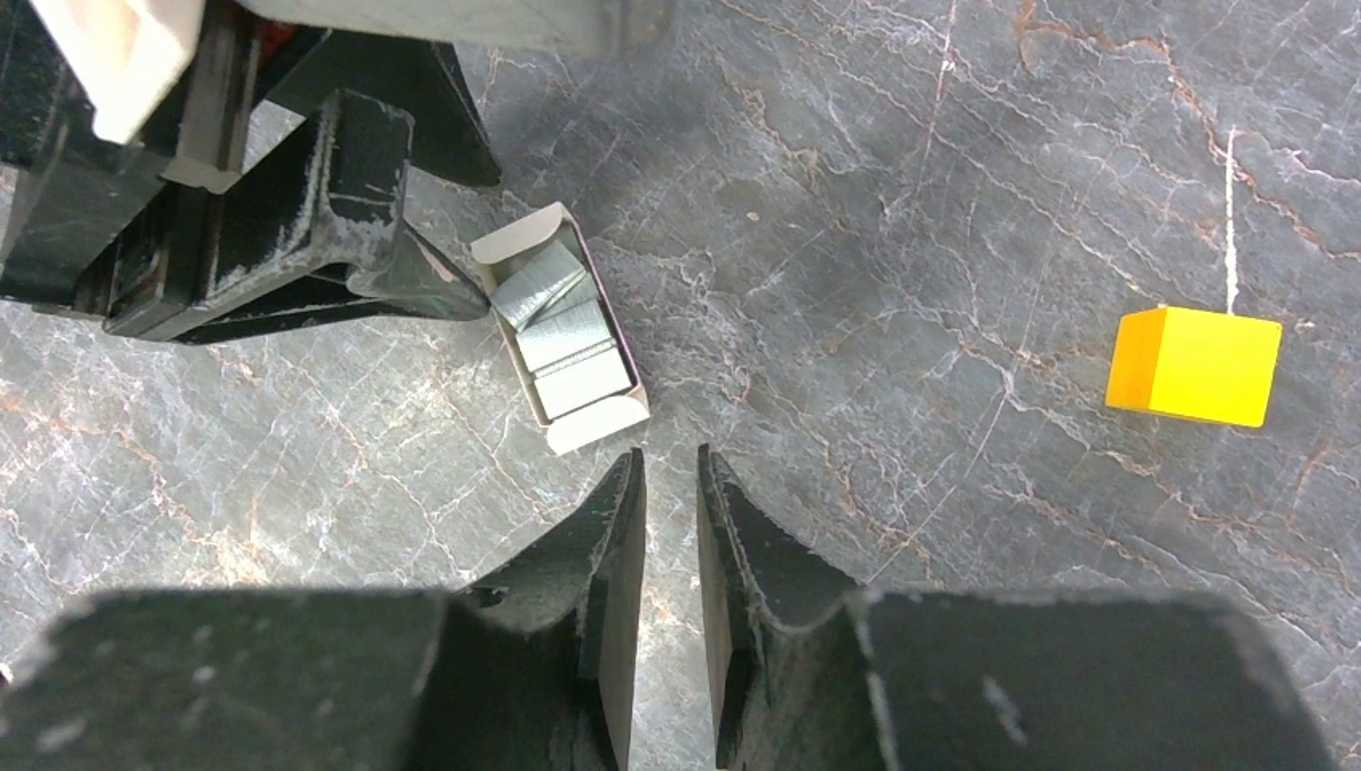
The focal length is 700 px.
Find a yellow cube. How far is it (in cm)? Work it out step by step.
Location: (1193, 368)
Opposite edges: (1186, 416), (1202, 310)
Size in pixels = √((1202 − 1186)² + (416 − 310)²) = 107 px
Actual size ≈ 2.5 cm
Depth = focal length × actual size ÷ size in pixels = 700 × 2.5 ÷ 107 = 16.4 cm
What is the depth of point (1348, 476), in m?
0.181
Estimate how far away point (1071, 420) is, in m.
0.191
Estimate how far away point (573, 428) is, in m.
0.196
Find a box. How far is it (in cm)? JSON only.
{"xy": [607, 416], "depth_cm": 19.6}
